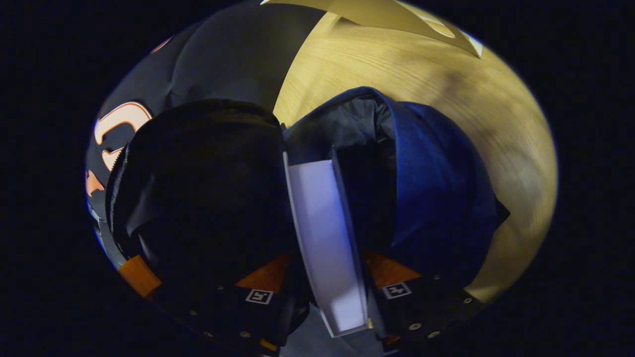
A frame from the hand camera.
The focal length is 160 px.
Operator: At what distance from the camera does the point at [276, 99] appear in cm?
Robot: The point at [276, 99] appears at a camera distance of 44 cm.
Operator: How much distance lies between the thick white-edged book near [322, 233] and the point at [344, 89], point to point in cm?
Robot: The thick white-edged book near [322, 233] and the point at [344, 89] are 23 cm apart.
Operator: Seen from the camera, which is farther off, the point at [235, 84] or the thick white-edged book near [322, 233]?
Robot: Of the point at [235, 84] and the thick white-edged book near [322, 233], the camera is farther from the point at [235, 84].
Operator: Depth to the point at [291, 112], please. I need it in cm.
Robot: In camera coordinates, the point at [291, 112] has a depth of 35 cm.
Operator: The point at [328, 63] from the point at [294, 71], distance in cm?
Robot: In the real scene, the point at [328, 63] and the point at [294, 71] are separated by 15 cm, point to point.
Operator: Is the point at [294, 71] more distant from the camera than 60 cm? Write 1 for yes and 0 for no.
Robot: 0
